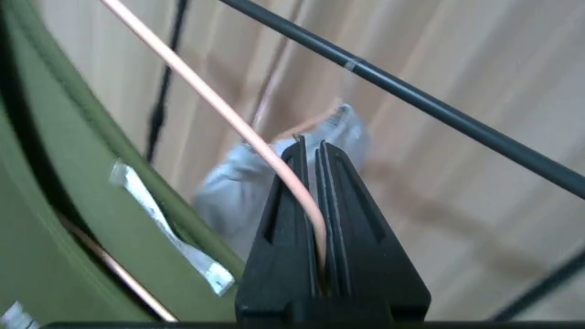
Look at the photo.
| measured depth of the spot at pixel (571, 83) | 46.0 centimetres. |
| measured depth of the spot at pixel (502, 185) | 56.5 centimetres. |
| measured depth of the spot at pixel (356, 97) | 61.6 centimetres. |
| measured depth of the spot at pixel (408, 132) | 60.9 centimetres. |
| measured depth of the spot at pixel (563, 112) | 47.7 centimetres. |
